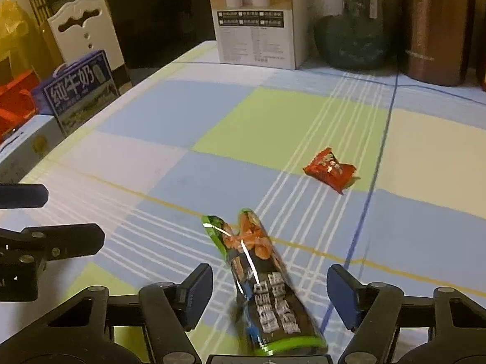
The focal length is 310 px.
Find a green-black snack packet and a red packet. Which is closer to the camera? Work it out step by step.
Green-black snack packet: pixel (278, 321), depth ≈ 15.2 cm
Red packet: pixel (324, 168), depth ≈ 25.1 cm
Compare the depths: 15.2 < 25.1
Closer: green-black snack packet
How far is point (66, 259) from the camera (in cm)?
21.1
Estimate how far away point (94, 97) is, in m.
0.73
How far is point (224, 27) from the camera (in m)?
0.42
